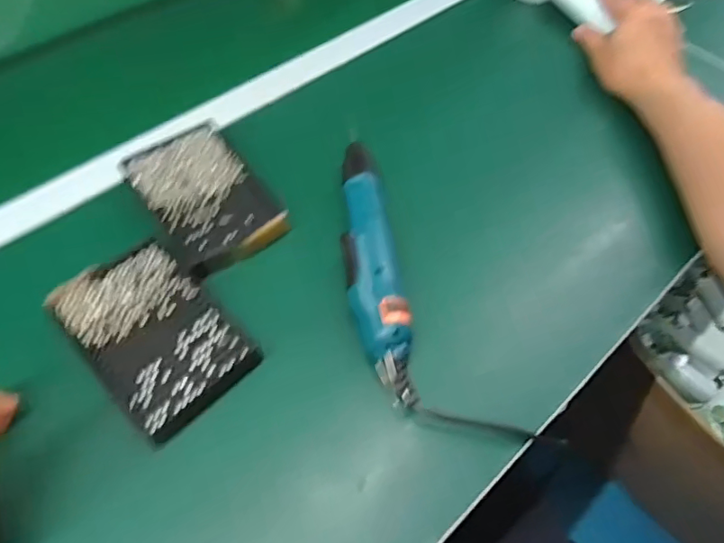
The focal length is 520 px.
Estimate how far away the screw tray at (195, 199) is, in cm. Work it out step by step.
Endpoints: (168, 139), (250, 256)
True size ≈ 12.3 cm
Apparent size = √((250 - 168)² + (256 - 139)²) = 143 px
Distance from the camera = focal length × true size / apparent size = 520 × 12.3 / 143 = 44.7 cm
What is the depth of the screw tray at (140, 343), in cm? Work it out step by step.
Endpoints: (97, 265), (211, 405)
True size ≈ 13.2 cm
Apparent size = √((211 - 97)² + (405 - 265)²) = 181 px
Distance from the camera = focal length × true size / apparent size = 520 × 13.2 / 181 = 37.9 cm
